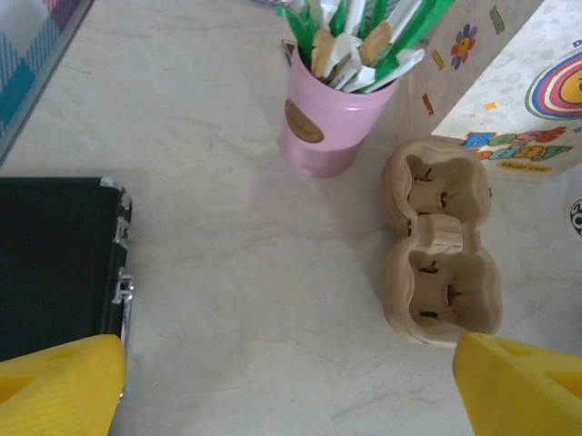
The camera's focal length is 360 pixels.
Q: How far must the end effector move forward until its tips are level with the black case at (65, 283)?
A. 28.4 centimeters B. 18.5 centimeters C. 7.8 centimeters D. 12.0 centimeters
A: B
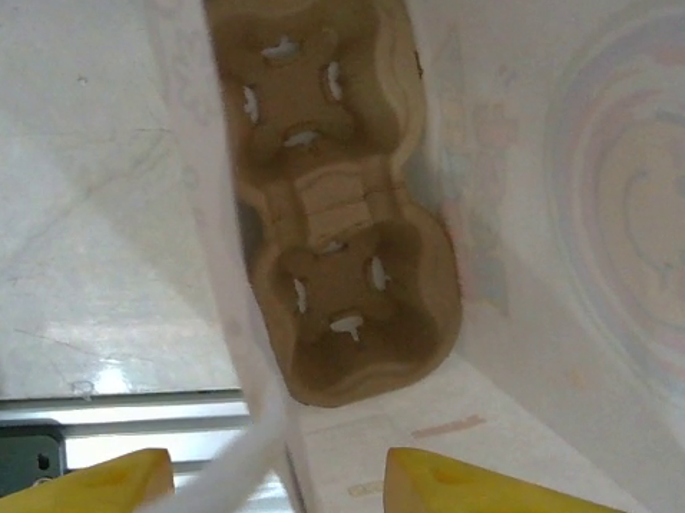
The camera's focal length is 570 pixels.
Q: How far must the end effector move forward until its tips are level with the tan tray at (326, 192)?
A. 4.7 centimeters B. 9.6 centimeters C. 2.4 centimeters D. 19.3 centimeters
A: D
